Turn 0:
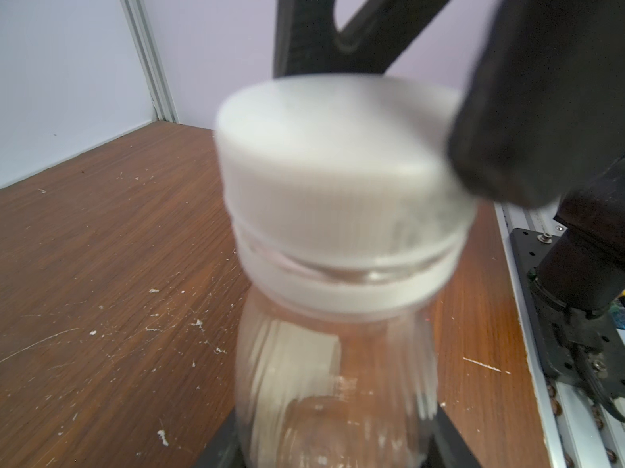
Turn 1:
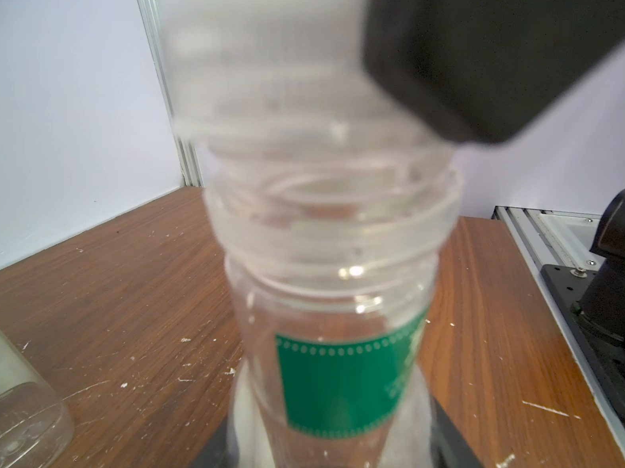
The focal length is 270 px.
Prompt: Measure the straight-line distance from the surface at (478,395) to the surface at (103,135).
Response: about 27.3in

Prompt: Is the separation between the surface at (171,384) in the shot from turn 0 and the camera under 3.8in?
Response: no

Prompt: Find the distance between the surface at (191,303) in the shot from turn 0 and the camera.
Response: about 10.4in

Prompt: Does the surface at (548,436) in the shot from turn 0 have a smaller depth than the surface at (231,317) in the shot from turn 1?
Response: yes

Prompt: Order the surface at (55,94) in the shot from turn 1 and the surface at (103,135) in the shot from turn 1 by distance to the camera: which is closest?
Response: the surface at (55,94) in the shot from turn 1

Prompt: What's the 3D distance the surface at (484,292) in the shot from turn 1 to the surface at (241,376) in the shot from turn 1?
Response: about 12.5in

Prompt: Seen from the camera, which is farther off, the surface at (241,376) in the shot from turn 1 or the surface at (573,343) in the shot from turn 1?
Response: the surface at (573,343) in the shot from turn 1

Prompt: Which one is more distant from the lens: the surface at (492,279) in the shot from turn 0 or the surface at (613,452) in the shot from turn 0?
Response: the surface at (492,279) in the shot from turn 0

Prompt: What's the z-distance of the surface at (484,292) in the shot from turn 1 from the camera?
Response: about 12.2in

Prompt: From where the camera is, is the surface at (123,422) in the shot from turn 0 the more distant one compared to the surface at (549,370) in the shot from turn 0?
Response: no

